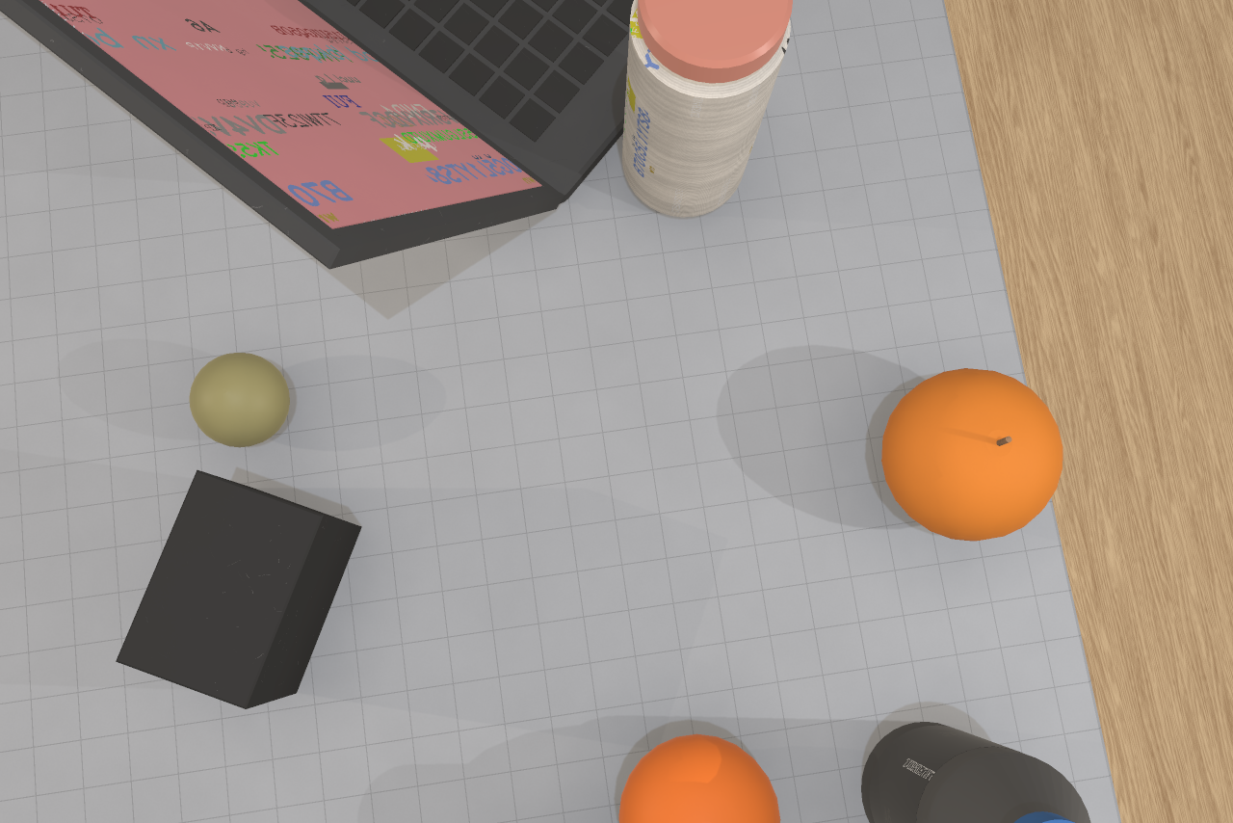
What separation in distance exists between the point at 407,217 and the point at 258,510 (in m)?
0.13

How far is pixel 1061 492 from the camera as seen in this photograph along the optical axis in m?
1.30

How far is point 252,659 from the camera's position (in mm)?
413

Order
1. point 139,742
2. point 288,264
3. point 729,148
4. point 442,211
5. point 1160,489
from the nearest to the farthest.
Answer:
point 442,211 < point 729,148 < point 139,742 < point 288,264 < point 1160,489

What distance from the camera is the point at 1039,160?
4.503ft

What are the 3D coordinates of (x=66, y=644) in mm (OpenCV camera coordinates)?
(-249, 105, 482)

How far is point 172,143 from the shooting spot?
1.122 feet

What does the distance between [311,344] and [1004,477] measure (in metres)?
0.32

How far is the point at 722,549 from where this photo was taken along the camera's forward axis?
1.624 ft

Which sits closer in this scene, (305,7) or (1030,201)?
(305,7)

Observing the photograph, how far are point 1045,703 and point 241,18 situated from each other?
1.524 ft

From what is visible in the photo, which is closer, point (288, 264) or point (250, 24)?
point (250, 24)

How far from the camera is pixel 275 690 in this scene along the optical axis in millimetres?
444

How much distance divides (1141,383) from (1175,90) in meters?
0.40

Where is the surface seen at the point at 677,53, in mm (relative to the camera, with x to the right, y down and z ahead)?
(22, -126, 376)

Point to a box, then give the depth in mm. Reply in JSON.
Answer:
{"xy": [239, 594], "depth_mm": 417}

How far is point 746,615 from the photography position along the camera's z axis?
1.608 feet

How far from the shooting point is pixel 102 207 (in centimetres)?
51.8
